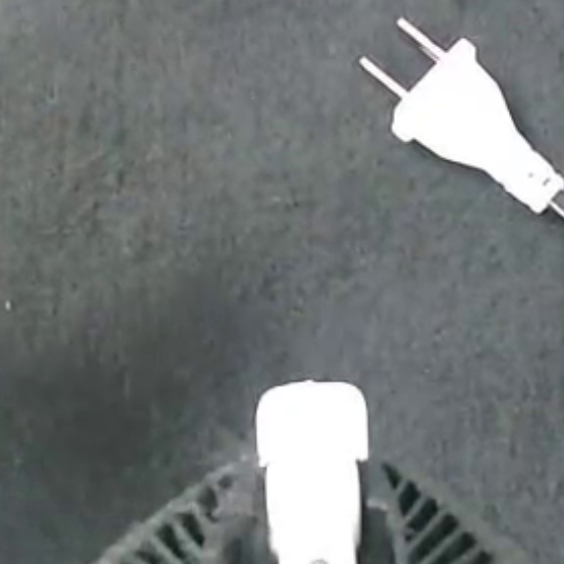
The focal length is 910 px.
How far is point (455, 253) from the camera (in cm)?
20.8
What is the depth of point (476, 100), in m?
0.206
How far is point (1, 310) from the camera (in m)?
0.231
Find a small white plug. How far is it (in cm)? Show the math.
Pixel: (455, 116)
Endpoints: (425, 147), (502, 95)
Size in the image = √((502 − 425)² + (147 − 95)²) = 93 px
Physical size ≈ 2.1 cm
Distance = focal length × physical size ÷ size in the image = 910 × 2.1 ÷ 93 = 20.5 cm
